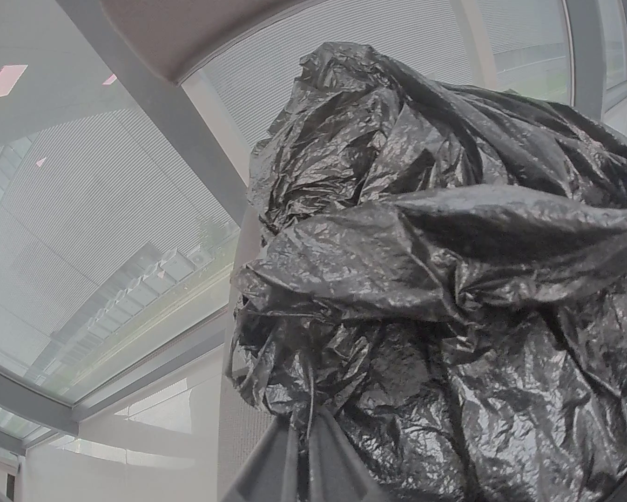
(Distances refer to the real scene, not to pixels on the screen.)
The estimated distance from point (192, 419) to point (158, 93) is 781 millimeters.
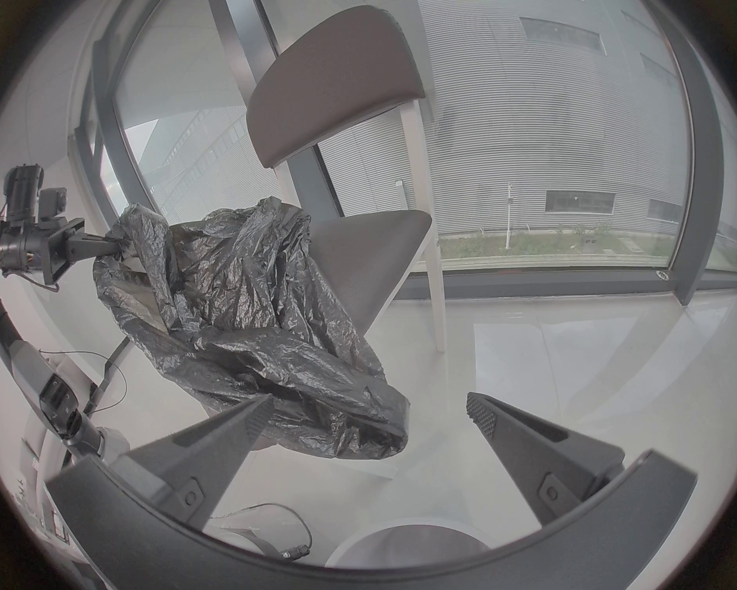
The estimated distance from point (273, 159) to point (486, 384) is 731 millimeters.
